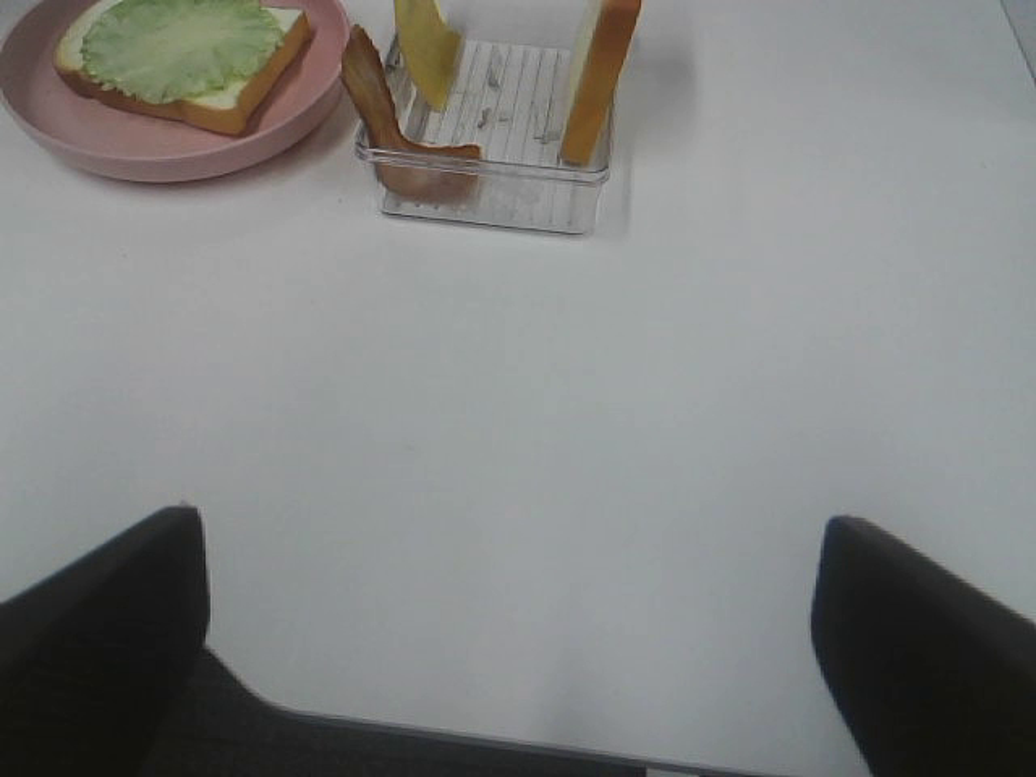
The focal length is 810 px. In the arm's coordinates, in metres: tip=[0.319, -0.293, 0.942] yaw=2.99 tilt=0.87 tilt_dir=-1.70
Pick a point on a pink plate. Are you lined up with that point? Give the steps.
Pink plate: at (117, 144)
Where the gripper would land if it went straight down: (519, 716)
Error right in the picture ≈ -0.229 m
Error up in the picture ≈ 0.307 m
Picture right, in the arm's axes = (cos(yaw), sin(yaw)) = (cos(2.99), sin(2.99)) = (-0.989, 0.151)
Picture up, in the arm's axes = (-sin(yaw), cos(yaw)) = (-0.151, -0.989)
Move = error right · picture right + error up · picture up = -0.229 · (-0.989, 0.151) + 0.307 · (-0.151, -0.989) = (0.180, -0.338) m
New position = tip + move = (0.319, -0.293) + (0.180, -0.338) = (0.499, -0.631) m
Distance to move = √(0.180² + (-0.338)²) = 0.383 m
Lined up (within 0.02 m)? 0.383 ≥ 0.02, so no
